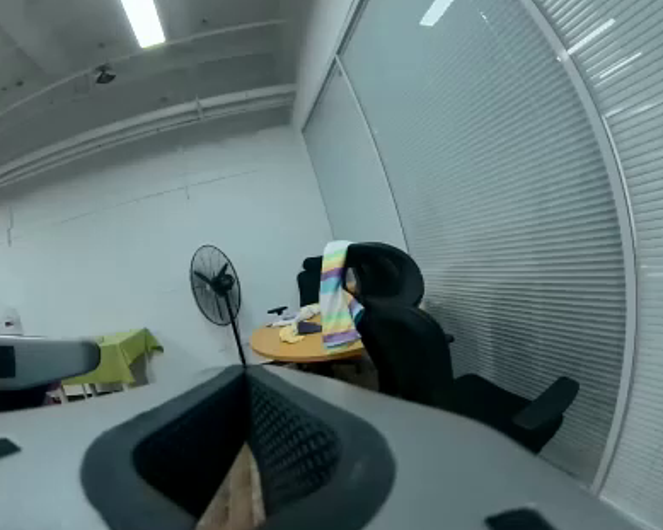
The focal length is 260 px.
nearest to cam (the spot at pixel (x=234, y=210)|the spot at pixel (x=159, y=113)) - the spot at pixel (x=159, y=113)
viewer distance to the spot at pixel (x=486, y=212) - 3.3 ft
the spot at pixel (x=239, y=157) observed depth - 8.4 ft
the spot at pixel (x=283, y=17) z-depth - 6.1 ft
sensor-to-spot at pixel (x=302, y=120) distance - 7.8 ft
range to the spot at pixel (x=193, y=11) - 5.1 ft
straight-line distance the spot at pixel (x=486, y=212) to the spot at pixel (x=302, y=120) - 6.7 ft
distance from the spot at pixel (x=193, y=11) to the spot at pixel (x=239, y=157) - 5.4 ft
